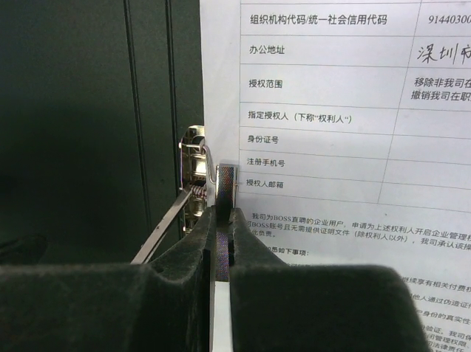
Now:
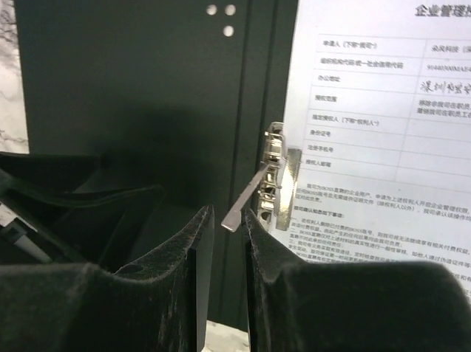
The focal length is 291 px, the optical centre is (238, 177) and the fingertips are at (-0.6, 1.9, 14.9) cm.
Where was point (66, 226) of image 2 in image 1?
out of view
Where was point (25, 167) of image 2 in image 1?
out of view
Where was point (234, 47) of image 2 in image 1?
[110, 4]
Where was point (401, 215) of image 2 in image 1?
[389, 248]
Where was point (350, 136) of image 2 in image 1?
[309, 141]
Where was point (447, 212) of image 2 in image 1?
[455, 242]
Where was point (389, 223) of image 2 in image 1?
[373, 259]
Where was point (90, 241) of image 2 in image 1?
out of view
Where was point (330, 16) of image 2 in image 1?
out of view
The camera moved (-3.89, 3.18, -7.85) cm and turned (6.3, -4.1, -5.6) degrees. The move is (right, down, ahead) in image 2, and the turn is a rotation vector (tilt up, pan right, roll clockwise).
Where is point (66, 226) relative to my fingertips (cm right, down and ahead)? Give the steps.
In image 1: out of view, so can't triangulate
Depth: about 16.8 cm
Right of the camera: about -10.1 cm
Down from the camera: about 2.9 cm
Offset = (right, down, depth) - fingertips = (-10.1, 2.9, 16.8) - (-0.6, 1.9, 14.9) = (-9.5, 1.0, 1.9) cm
Would closing now pinch that exact spot? no
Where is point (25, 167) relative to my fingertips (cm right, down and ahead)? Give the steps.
In image 1: out of view, so can't triangulate
Depth: about 23.0 cm
Right of the camera: about -17.1 cm
Down from the camera: about -0.9 cm
Offset = (right, down, depth) - fingertips = (-17.1, -0.9, 23.0) - (-0.6, 1.9, 14.9) = (-16.5, -2.8, 8.1) cm
Would closing now pinch that exact spot? no
